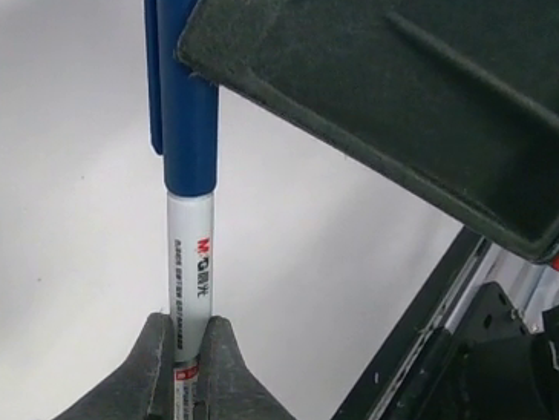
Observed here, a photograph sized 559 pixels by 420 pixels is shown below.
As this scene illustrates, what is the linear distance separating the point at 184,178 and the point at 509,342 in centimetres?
36.7

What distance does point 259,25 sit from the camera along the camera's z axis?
0.102 m

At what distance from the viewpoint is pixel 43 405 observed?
0.841 ft

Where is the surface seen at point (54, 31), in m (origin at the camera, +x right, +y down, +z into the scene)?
(-0.125, -0.099, 0.330)

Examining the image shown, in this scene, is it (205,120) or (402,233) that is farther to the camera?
(402,233)

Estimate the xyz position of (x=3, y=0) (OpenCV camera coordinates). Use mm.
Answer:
(-147, -112, 316)

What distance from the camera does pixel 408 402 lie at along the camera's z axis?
41.0 centimetres

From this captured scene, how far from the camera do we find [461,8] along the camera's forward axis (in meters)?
0.110

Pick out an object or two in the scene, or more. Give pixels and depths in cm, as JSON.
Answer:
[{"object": "stubby blue plastic cap", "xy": [187, 103], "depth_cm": 11.2}]

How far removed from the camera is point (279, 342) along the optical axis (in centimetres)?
35.9

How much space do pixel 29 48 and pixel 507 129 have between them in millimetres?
274

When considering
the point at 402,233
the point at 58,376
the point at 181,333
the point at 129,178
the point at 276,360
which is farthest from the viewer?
the point at 402,233

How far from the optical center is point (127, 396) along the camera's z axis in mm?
90

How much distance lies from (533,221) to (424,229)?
0.383 meters

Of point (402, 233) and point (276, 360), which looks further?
point (402, 233)

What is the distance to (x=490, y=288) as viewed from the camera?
1.679 ft

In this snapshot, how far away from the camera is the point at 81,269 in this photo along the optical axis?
0.292 metres

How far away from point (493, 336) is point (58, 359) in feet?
1.164
